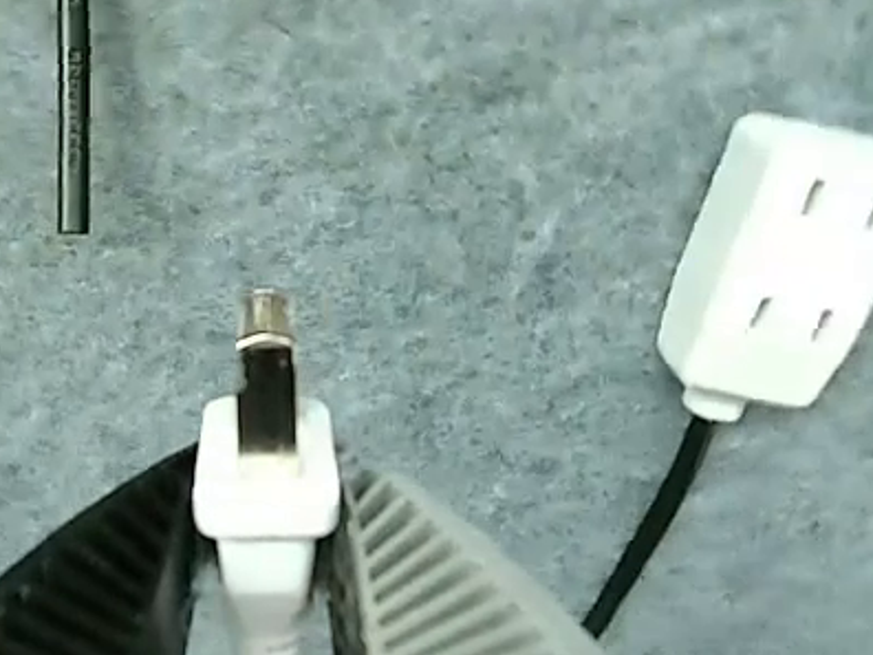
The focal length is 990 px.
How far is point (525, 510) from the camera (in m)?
0.22
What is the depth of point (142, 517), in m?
0.11
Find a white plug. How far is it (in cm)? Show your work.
Pixel: (810, 212)
Opposite edges: (727, 420), (842, 131)
Size in pixels = √((842 - 727)² + (420 - 131)²) = 311 px
Physical size ≈ 5.9 cm
Distance from the camera = focal length · physical size / size in pixels = 990 · 5.9 / 311 = 18.8 cm
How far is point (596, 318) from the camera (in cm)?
20.2
